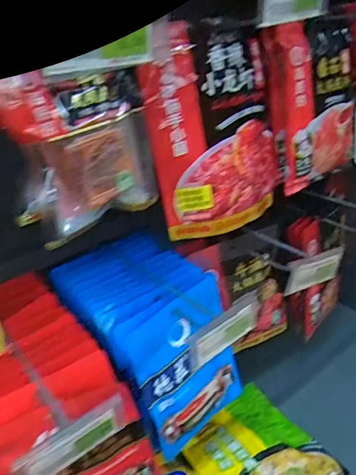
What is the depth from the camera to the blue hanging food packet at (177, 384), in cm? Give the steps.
Opposite edges: (152, 276), (191, 438)
Real size parallel to the image plane ≈ 22.3 cm
Size in the image = sqrt((191 - 152)^2 + (438 - 276)^2) = 167 px
Focal length ≈ 440 px
Depth = focal length * real size / size in the image = 440 * 22.3 / 167 = 58.8 cm
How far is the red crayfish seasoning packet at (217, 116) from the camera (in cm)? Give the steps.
Opposite edges: (184, 20), (217, 236)
Real size parallel to the image plane ≈ 27.4 cm
Size in the image = sqrt((217 - 184)^2 + (236 - 20)^2) = 219 px
Depth = focal length * real size / size in the image = 440 * 27.4 / 219 = 55.1 cm
